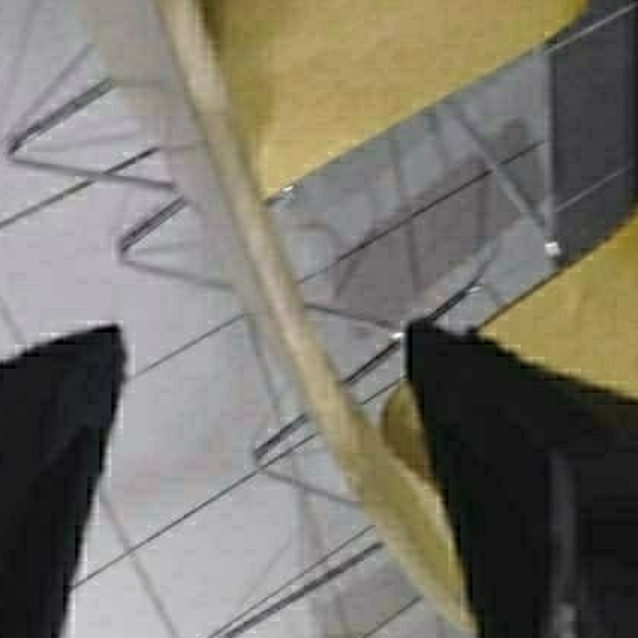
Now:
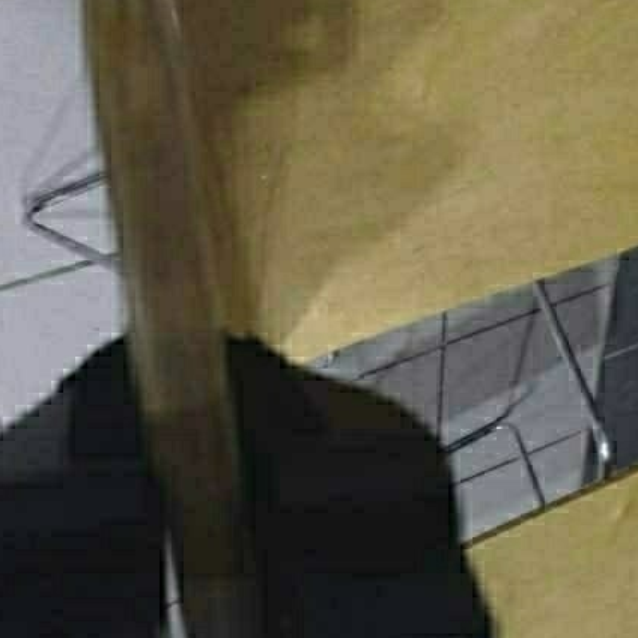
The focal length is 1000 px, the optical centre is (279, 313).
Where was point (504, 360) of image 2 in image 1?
[466, 224]
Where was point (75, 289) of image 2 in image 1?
[67, 216]
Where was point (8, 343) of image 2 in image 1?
[18, 276]
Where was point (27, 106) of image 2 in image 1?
out of view
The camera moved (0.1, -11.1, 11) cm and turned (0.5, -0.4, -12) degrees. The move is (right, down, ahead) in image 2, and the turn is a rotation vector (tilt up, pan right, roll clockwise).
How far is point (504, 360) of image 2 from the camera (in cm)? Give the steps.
Match in image 1: (466, 224)
Lens distortion: small
Without the rotation = (466, 224) rotated by (-0.5, 0.4, 12) degrees = (487, 274)
Parallax in y = 274 − 360 = -86 px
Pixels from centre = 274 − 313 = -39 px
Depth = (focal length × move down − pixels from centre × move ahead) / parallax = (1000 × (-11.1) − (-39) × 11) / (-86) = (-11100 − (-429)) / (-86) = -10671 / (-86) = 124.1 cm
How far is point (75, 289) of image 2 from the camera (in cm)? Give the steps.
Match in image 1: (67, 216)
Lens distortion: small
Without the rotation = (67, 216) rotated by (-0.5, 0.4, 12) degrees = (98, 184)
Parallax in y = 184 − 289 = -105 px
Pixels from centre = 184 − 313 = -129 px
Depth = (focal length × move down − pixels from centre × move ahead) / parallax = (1000 × (-11.1) − (-129) × 11) / (-105) = (-11100 − (-1419)) / (-105) = -9681 / (-105) = 92.2 cm
